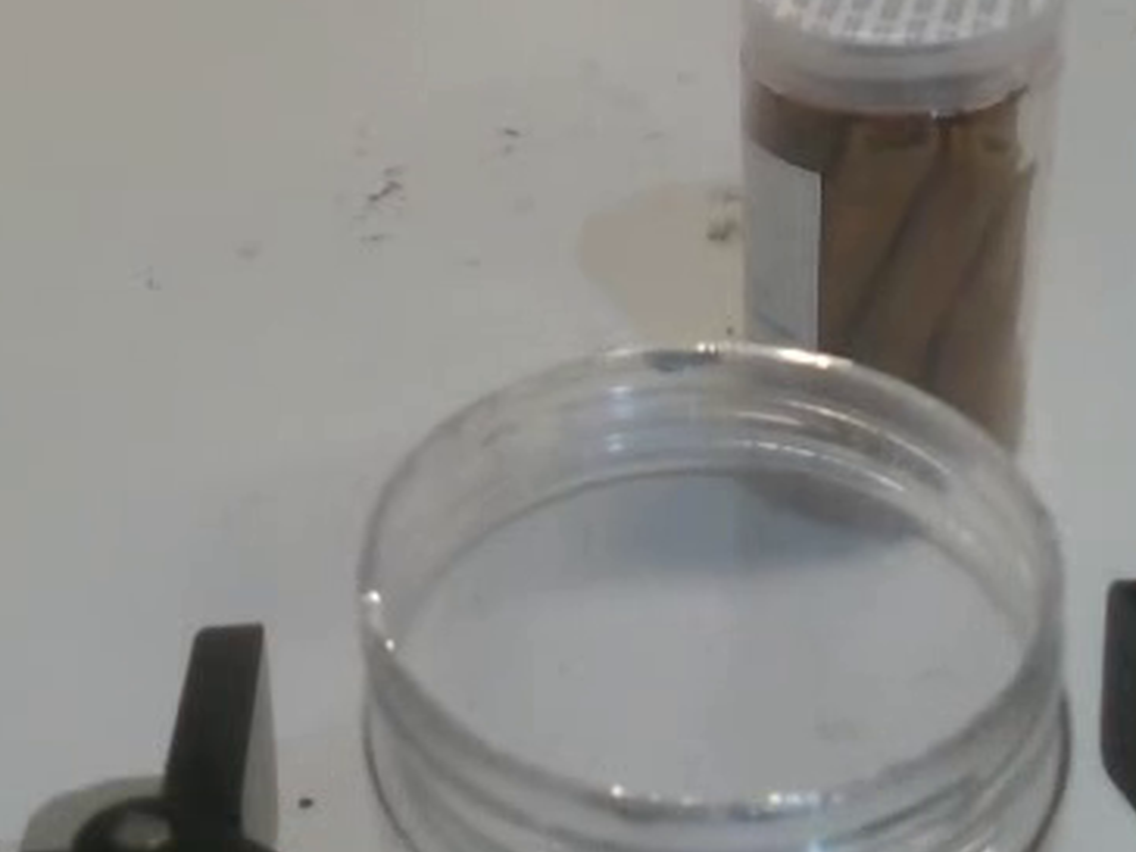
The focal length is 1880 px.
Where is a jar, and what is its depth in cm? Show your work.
Pixel: (900, 20)
Opposite edges: (748, 151), (1040, 181)
Span in the image = √((1040 - 748)² + (181 - 151)²) = 294 px
Physical span ≈ 5.8 cm
Distance from the camera = focal length · physical span / span in the image = 1880 · 5.8 / 294 = 37.1 cm
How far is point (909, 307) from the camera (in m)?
0.398
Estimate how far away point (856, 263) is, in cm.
39.3
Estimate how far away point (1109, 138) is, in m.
0.535
